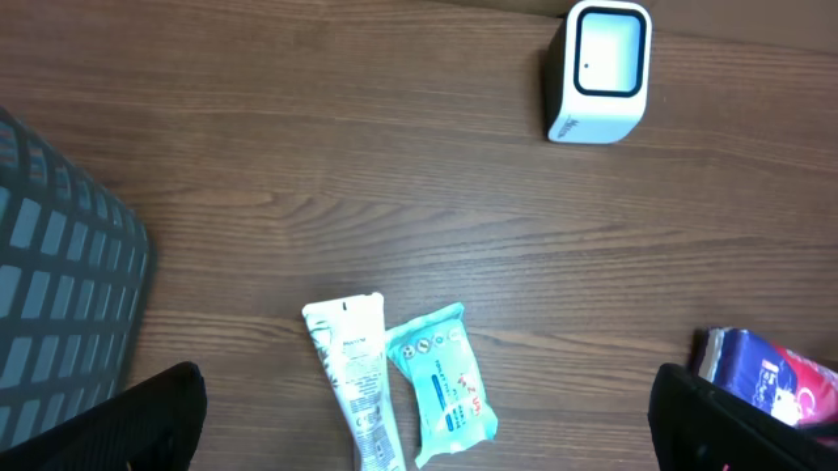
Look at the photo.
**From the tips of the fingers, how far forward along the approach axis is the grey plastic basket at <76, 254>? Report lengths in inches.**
6.4 inches

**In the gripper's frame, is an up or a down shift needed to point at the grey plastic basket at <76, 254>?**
down

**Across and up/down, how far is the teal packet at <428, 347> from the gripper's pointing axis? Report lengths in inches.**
0.3 inches right, 7.5 inches down

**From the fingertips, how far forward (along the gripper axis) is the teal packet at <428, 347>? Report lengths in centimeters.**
23.4 centimeters

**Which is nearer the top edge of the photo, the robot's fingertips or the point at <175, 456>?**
the robot's fingertips

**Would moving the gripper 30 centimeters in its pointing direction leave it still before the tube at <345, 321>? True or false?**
false

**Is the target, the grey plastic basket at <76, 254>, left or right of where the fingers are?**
left

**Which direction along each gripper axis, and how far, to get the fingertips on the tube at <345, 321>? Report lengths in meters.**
0.069 meters left, 0.165 meters down, 0.240 meters forward

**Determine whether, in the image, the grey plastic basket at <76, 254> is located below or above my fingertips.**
above

